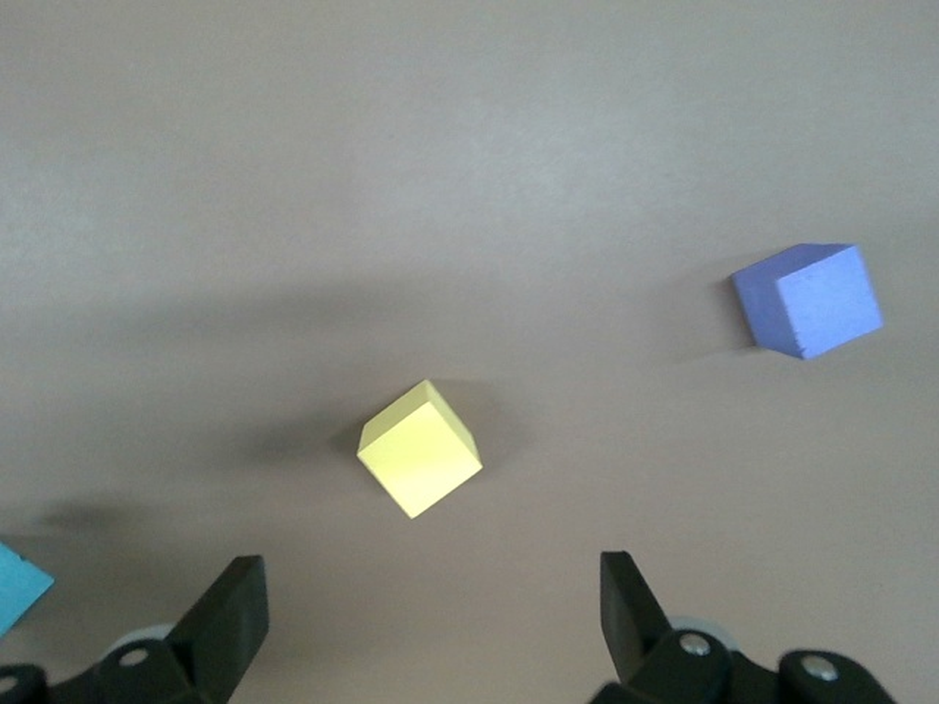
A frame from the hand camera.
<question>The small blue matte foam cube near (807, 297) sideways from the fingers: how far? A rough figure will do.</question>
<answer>right: 24 cm</answer>
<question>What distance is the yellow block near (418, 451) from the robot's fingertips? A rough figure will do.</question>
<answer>21 cm</answer>
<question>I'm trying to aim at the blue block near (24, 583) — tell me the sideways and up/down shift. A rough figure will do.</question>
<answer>left: 33 cm and down: 14 cm</answer>
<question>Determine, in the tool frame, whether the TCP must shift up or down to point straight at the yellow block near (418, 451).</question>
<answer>down</answer>
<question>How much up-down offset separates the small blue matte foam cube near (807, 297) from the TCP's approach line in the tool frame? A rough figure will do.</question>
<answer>up: 7 cm</answer>
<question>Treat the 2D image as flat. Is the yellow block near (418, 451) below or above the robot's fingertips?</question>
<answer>above</answer>
